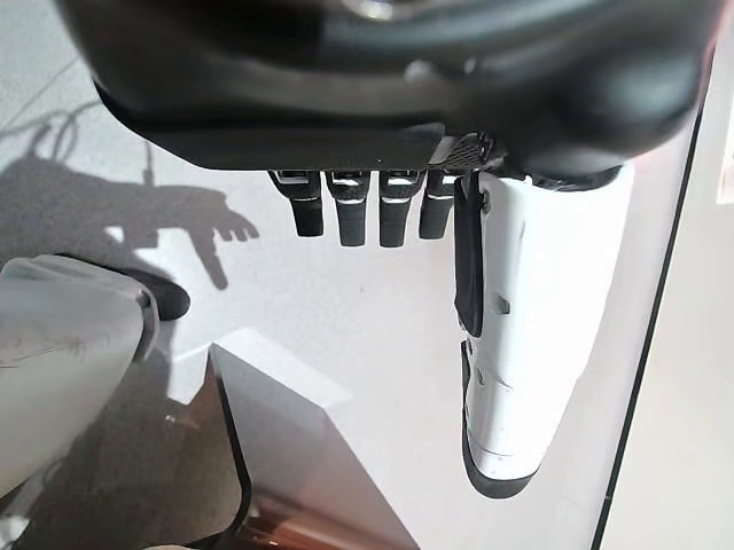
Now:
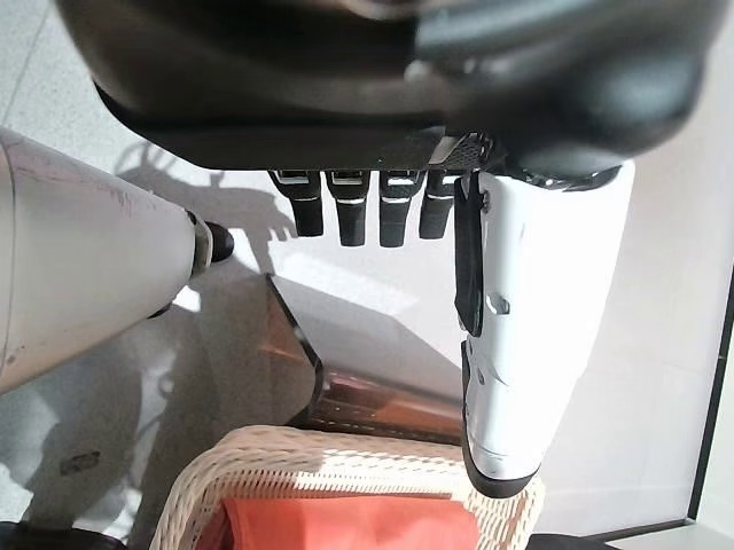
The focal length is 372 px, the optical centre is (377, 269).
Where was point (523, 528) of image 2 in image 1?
out of view
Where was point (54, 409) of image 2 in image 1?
out of view
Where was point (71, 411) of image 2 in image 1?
out of view
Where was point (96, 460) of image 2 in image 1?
out of view
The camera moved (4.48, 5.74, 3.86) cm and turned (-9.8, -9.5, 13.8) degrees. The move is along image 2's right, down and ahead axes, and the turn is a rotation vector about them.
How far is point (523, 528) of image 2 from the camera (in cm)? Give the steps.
In image 1: out of view, so can't triangulate
Estimated depth ≈ 37.1 cm
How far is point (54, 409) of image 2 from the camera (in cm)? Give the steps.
In image 1: out of view, so can't triangulate
Estimated depth ≈ 51.1 cm
